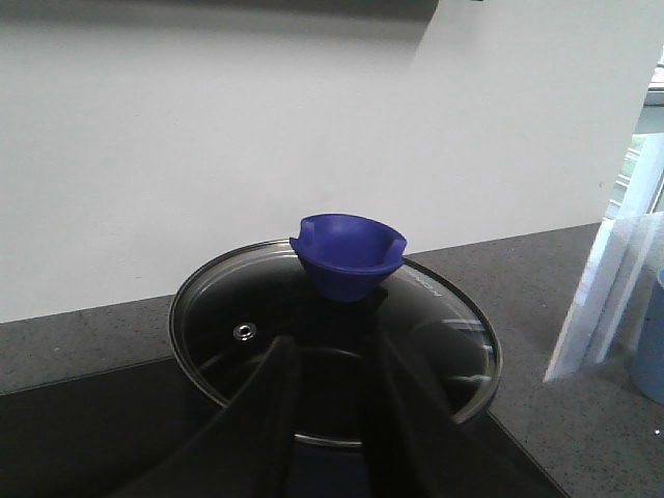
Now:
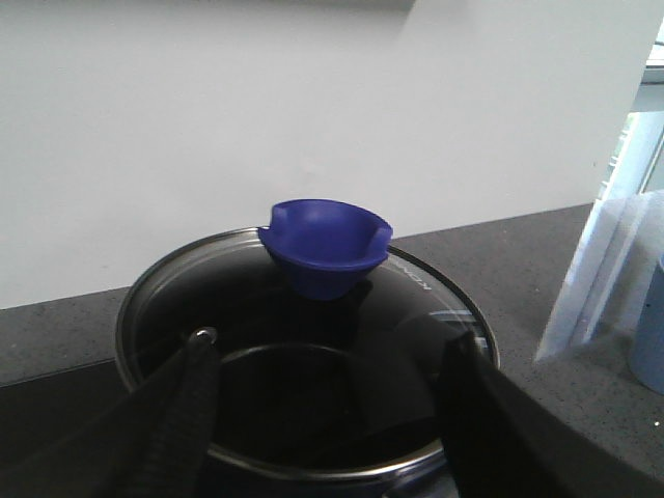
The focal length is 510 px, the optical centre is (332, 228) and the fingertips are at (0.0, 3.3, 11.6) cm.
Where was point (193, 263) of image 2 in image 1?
[230, 270]
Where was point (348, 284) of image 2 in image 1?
[368, 287]
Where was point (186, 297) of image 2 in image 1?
[225, 299]
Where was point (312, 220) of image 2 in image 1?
[336, 231]
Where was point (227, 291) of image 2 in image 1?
[261, 294]
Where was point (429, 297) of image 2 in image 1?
[440, 304]
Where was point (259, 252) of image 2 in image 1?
[288, 262]
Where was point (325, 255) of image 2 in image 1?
[348, 262]
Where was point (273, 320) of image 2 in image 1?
[301, 320]
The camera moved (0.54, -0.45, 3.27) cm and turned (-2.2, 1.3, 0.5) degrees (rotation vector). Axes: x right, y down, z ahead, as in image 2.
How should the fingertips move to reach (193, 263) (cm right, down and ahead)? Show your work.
Same point in image 1: (230, 270)
Lens distortion: small
Corrected for the turn = (230, 270) rotated by (2.2, -1.3, -0.5) degrees = (218, 251)
Disparity in x = 218 - 193 = 25 px
Pixels from centre = 218 - 332 = -114 px
Depth = (focal length * move right - pixels from centre * move ahead) / disparity = (510 * 0.54 - (-114) * 3.27) / 25 = (275.4 - (-372.78)) / 25 = 648.18 / 25 = 25.9 cm
Right of the camera = (x - centre x) * depth / focal length = (193 - 332) * 25.9 / 510 = -7.1 cm
Down from the camera = (y - centre y) * depth / focal length = (263 - 228) * 25.9 / 510 = 1.8 cm
Offset = (right, down, depth) - fingertips = (-7.1, 1.8, 25.9) - (0.0, 3.3, 11.6) = (-7.1, -1.5, 14.3) cm
Between the fingers? no
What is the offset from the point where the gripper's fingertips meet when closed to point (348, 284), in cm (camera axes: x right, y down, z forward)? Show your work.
Same point in image 1: (368, 287)
Lens distortion: small
Corrected for the turn = (368, 287) rotated by (2.2, -1.3, -0.5) degrees = (357, 267)
Disparity in y = 267 - 284 = -17 px
Pixels from centre = 267 - 228 = 39 px
Depth = (focal length * move down - pixels from centre * move ahead) / disparity = (510 * (-0.45) - 39 * 3.27) / (-17) = (-229.5 - 127.53) / (-17) = -357.03 / (-17) = 21.0 cm
Right of the camera = (x - centre x) * depth / focal length = (348 - 332) * 21.0 / 510 = 0.7 cm
Down from the camera = (y - centre y) * depth / focal length = (284 - 228) * 21.0 / 510 = 2.3 cm
Offset = (right, down, depth) - fingertips = (0.7, 2.3, 21.0) - (0.0, 3.3, 11.6) = (0.7, -1.0, 9.4) cm
Between the fingers? no
